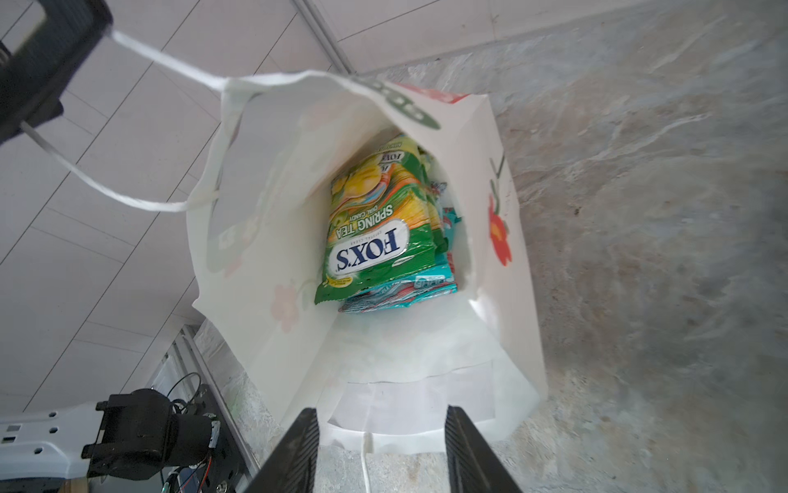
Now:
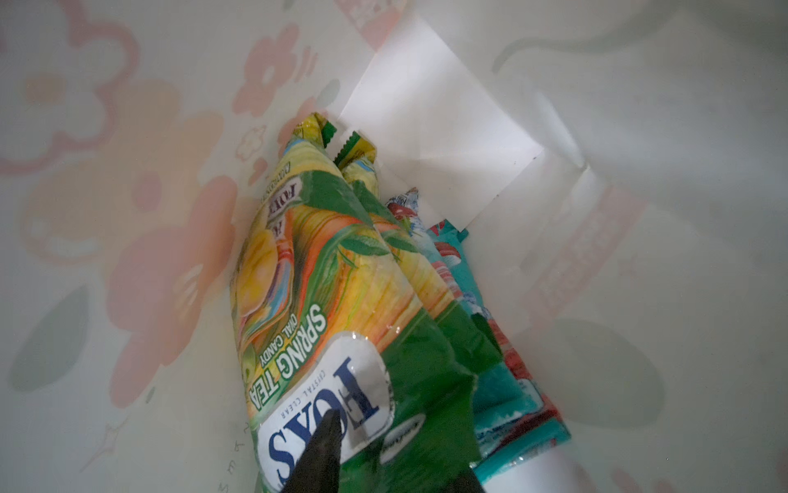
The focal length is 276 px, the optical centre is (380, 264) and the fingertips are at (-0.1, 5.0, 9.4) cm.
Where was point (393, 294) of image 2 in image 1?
[422, 213]
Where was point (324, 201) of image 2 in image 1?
[410, 168]
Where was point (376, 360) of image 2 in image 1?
[406, 232]
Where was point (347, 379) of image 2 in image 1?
[391, 236]
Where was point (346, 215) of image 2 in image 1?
[416, 179]
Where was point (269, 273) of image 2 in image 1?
[372, 184]
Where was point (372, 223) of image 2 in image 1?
[424, 187]
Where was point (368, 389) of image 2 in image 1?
[398, 241]
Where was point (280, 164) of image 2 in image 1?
[395, 140]
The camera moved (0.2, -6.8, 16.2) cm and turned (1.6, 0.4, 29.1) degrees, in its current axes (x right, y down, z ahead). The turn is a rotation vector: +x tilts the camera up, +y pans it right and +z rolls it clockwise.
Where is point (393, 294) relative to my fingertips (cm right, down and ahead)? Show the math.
Same point in image 1: (422, 213)
Lens distortion: small, but non-square pixels can throw off triangulation
Depth ≈ 10.5 cm
Right of the camera = (x − centre x) × depth ÷ focal length = (393 − 380) × 10.5 ÷ 276 = 0.5 cm
Down from the camera = (y − centre y) × depth ÷ focal length = (294 − 264) × 10.5 ÷ 276 = 1.1 cm
From the fingertips = (right, down, depth) − fingertips = (0.5, 1.1, 10.5) − (-0.1, 5.0, 9.4) = (0.6, -3.9, 1.1) cm
Between the fingers? no
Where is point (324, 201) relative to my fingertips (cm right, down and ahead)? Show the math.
Same point in image 1: (410, 168)
Lens distortion: small, but non-square pixels can throw off triangulation
Depth ≈ 13.1 cm
Right of the camera ≈ -2.6 cm
Down from the camera ≈ -2.8 cm
From the fingertips = (right, down, depth) − fingertips = (-2.6, -2.8, 13.1) − (-0.1, 5.0, 9.4) = (-2.5, -7.8, 3.7) cm
Between the fingers? no
